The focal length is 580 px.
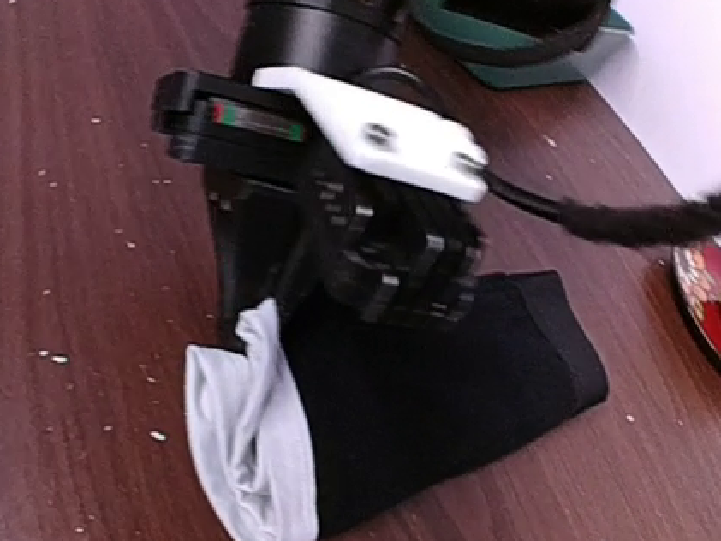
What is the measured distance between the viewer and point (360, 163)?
0.124 m

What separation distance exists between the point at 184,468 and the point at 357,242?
0.435 feet

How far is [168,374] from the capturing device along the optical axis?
22.3 cm

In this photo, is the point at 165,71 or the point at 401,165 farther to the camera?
the point at 165,71

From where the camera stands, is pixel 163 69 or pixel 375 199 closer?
pixel 375 199

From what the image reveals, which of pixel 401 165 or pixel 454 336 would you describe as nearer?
pixel 401 165

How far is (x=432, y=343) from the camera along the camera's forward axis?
27.6cm

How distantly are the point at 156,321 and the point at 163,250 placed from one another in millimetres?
38

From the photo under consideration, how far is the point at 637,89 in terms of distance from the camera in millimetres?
573

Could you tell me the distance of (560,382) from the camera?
30.1 centimetres

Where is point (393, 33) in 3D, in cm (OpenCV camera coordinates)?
(1.1, -8.2, 19.0)

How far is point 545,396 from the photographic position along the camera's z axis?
0.290m

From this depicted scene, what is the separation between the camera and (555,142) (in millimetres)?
476

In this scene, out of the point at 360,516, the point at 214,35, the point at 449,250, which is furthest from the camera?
the point at 214,35

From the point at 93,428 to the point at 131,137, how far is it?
161mm

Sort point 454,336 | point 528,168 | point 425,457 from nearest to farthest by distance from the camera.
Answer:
1. point 425,457
2. point 454,336
3. point 528,168

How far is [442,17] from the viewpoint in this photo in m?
0.469

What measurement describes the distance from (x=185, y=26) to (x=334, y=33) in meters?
0.238

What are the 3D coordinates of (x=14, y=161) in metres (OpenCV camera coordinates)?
(-0.170, -0.056, 0.249)

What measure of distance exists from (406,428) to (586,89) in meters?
0.496

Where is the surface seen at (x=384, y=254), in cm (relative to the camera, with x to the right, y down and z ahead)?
(0.5, -0.3, 12.1)

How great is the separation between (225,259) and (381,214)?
10.4 cm

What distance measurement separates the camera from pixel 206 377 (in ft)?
0.668
